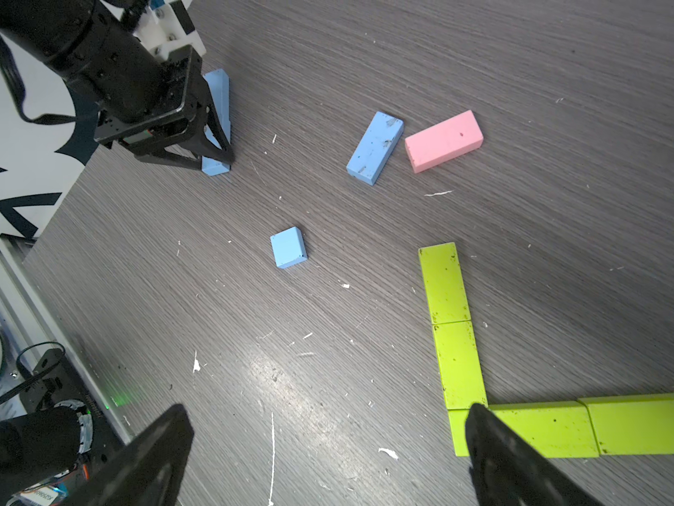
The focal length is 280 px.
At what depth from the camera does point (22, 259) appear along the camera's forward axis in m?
0.426

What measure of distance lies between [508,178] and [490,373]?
0.502ft

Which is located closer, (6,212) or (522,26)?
(522,26)

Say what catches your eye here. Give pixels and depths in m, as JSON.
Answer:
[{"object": "pink block", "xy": [443, 140], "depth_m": 0.252}, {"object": "loose long blue block", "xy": [375, 146], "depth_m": 0.269}]

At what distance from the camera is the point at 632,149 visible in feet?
0.742

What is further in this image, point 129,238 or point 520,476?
point 129,238

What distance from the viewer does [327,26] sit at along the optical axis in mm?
332

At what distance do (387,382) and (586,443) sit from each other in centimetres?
13.6

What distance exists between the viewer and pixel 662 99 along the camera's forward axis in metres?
0.227

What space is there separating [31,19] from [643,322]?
17.03 inches

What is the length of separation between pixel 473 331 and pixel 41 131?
1.911ft

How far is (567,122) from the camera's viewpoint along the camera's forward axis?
24.3 centimetres

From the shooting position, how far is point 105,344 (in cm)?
34.0

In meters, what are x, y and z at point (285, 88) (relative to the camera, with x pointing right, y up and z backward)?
(-0.061, 0.180, -0.334)

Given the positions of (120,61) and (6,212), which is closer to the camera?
(120,61)

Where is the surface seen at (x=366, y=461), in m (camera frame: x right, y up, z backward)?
(0.025, -0.164, -0.239)

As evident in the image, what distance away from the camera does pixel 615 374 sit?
8.04 inches

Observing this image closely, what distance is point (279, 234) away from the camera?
28.4cm
